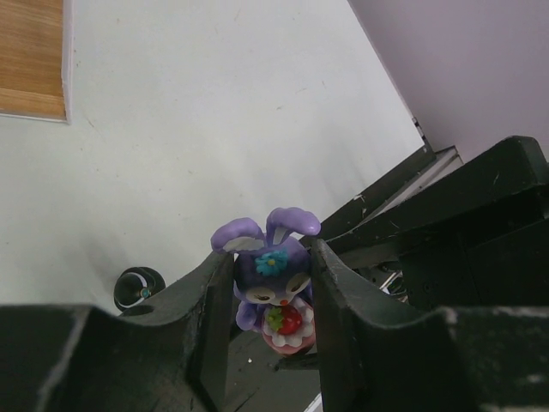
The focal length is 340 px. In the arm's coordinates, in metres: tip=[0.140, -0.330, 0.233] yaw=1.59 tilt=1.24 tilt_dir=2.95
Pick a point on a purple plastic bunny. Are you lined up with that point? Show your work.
Purple plastic bunny: at (273, 262)
Where the gripper would land, going straight down: (273, 248)
Offset right in the image ≈ -0.007 m
Offset up in the image ≈ -0.008 m
Image right, in the arm's axes = (cos(yaw), sin(yaw)) = (cos(1.59), sin(1.59)) = (-0.019, 1.000)
Image up, in the arm's axes = (-sin(yaw), cos(yaw)) = (-1.000, -0.019)
Move = offset right × image right + offset up × image up = -0.007 × (-0.019, 1.000) + (-0.008) × (-1.000, -0.019) = (0.008, -0.007) m
Target = tip + move = (0.140, -0.330) + (0.008, -0.007) = (0.148, -0.337) m
Distance to move = √(0.008² + (-0.007)²) = 0.011 m
Lined up (within 0.02 m)? 0.011 < 0.02, so yes
